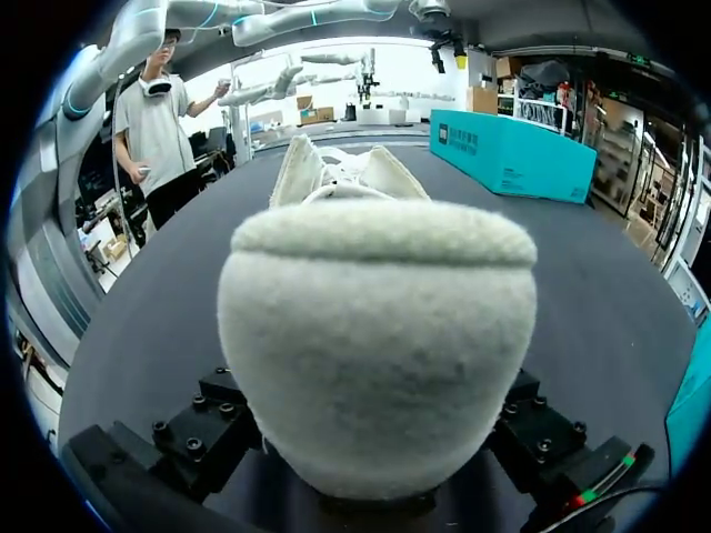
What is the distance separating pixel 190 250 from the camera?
0.250 meters

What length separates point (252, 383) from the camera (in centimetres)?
4.9

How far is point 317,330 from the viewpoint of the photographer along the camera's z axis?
4.4 cm

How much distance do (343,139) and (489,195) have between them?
0.949 m

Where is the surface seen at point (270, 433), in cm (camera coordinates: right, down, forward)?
(-3.1, 5.0, 5.5)

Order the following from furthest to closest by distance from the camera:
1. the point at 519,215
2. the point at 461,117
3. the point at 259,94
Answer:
the point at 259,94, the point at 461,117, the point at 519,215

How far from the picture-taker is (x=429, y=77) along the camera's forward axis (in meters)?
3.216

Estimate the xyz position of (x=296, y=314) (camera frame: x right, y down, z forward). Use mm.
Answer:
(-15, 8, 44)

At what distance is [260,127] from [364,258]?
472.4 cm

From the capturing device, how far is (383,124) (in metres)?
1.586

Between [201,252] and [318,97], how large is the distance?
14.267 ft

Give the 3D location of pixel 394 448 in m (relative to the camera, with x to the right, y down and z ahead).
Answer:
(0.006, 0.046, 0.049)

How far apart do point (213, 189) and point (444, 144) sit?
2.007ft

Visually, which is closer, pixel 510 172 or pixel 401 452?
pixel 401 452

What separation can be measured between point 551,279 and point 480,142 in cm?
30.9

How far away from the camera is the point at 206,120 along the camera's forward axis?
2.907 metres

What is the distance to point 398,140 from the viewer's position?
0.994 m

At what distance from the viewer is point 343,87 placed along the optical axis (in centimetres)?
309.0

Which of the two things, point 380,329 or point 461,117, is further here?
point 461,117

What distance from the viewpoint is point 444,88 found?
3353 mm

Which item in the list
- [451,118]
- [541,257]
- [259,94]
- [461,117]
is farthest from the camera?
[259,94]

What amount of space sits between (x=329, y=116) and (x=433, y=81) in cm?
217.0

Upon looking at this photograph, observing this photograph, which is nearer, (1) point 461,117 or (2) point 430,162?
(1) point 461,117
